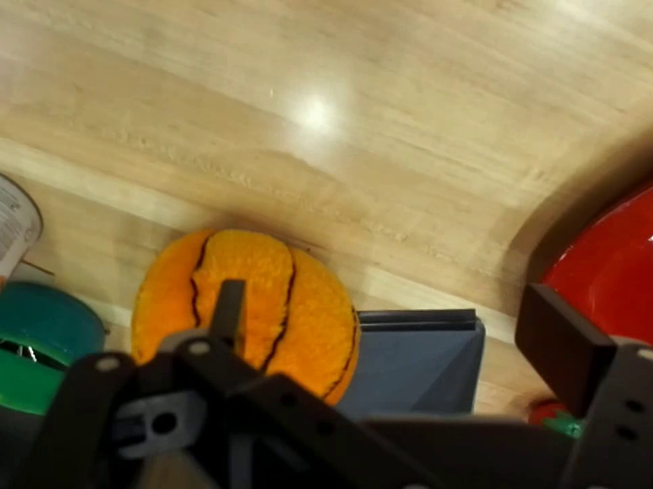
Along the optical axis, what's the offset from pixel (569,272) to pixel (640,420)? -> Approximately -19.3cm
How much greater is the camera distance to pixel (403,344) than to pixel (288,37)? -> Approximately 14.1cm
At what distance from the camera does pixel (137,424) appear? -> Approximately 10.6cm
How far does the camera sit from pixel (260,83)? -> Approximately 24.0cm
